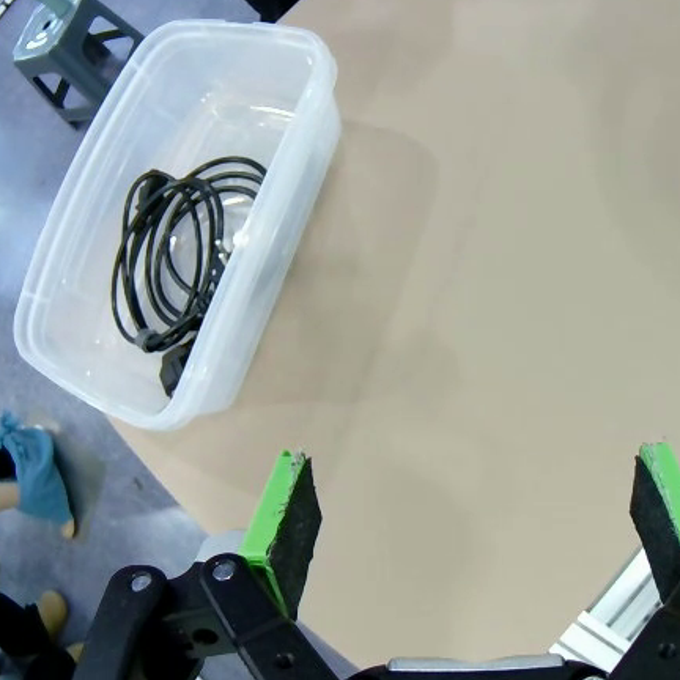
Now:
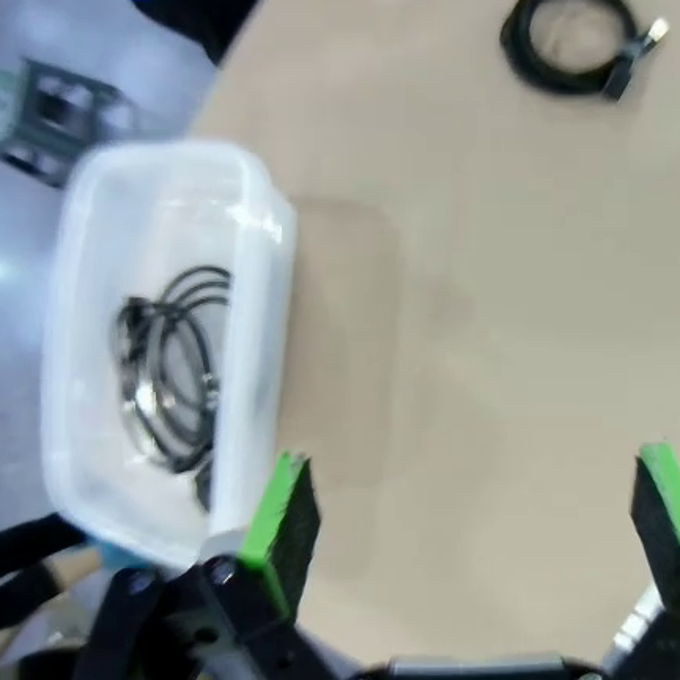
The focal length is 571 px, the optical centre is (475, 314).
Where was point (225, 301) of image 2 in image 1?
[252, 192]
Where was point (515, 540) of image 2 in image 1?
[487, 489]
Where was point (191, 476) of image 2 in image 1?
[160, 355]
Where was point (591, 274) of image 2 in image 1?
[611, 238]
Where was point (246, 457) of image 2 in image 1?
[233, 331]
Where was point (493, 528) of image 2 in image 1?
[467, 471]
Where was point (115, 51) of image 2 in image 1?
[168, 11]
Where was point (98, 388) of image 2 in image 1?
[95, 247]
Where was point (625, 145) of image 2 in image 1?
[661, 135]
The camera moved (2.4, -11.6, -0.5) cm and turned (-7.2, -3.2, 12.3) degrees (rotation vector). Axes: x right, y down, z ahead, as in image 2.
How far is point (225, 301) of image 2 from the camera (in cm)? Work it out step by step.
Same point in image 1: (252, 192)
Lens distortion: too large to triangulate
Depth by eye ≈ 48.3 cm
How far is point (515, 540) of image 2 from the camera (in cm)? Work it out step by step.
Same point in image 1: (487, 489)
Lens distortion: too large to triangulate
Depth by eye ≈ 45.8 cm
